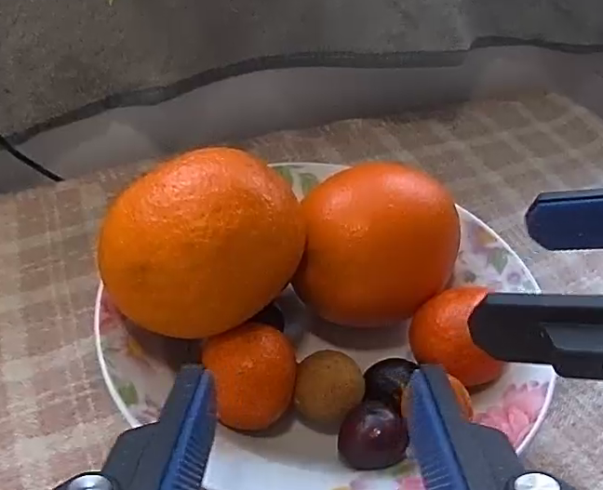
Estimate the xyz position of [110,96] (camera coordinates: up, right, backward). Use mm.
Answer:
(87, -112, -314)

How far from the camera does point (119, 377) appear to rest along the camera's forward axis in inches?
7.13

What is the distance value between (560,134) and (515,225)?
5.71 inches

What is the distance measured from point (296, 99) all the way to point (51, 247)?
0.192m

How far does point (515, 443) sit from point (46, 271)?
0.215 metres

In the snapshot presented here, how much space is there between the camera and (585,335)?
116 mm

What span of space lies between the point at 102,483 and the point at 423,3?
332 millimetres

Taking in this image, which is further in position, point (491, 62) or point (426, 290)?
point (491, 62)

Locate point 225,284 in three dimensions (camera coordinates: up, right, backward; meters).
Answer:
(-0.012, -0.023, -0.175)

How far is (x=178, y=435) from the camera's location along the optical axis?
9.5 centimetres

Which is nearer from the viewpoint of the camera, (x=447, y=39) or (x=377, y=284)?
(x=377, y=284)

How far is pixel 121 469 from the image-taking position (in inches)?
3.39

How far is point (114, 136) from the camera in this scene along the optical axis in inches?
13.14

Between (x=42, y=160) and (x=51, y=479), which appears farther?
(x=42, y=160)

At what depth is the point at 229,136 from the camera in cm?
37.2

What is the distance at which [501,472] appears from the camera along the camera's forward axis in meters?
0.081

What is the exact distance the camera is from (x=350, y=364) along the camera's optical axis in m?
0.198

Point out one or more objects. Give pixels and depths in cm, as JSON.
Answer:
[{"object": "grey cloth-covered ledge", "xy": [46, 6], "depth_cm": 26.0}, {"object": "dark plum", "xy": [373, 435], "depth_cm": 17.8}, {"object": "brown longan", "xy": [329, 387], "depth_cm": 19.2}, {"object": "floral plate", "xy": [288, 475], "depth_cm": 17.3}]
